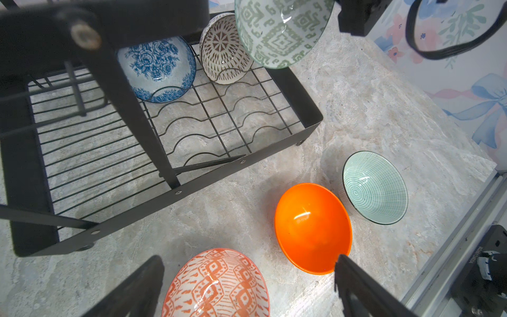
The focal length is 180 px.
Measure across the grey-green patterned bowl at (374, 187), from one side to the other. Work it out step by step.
Physical span: about 9.7 cm
Edge pixels: (361, 214), (389, 161)
Span in the image = sqrt((389 - 361)^2 + (214 - 161)^2) = 60 px
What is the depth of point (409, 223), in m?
0.336
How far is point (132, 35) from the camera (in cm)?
7.4
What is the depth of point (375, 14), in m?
0.157
